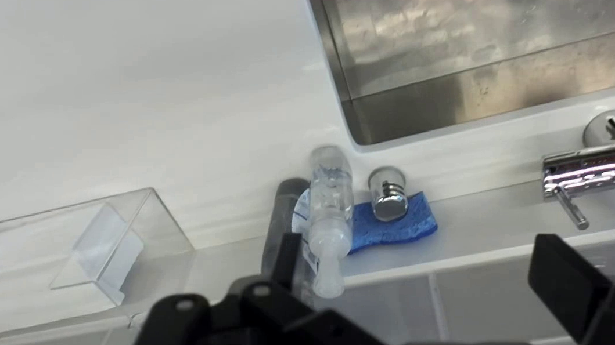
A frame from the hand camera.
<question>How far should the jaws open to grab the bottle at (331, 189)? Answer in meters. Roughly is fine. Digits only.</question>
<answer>0.04</answer>
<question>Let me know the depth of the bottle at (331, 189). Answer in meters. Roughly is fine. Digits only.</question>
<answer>0.45</answer>
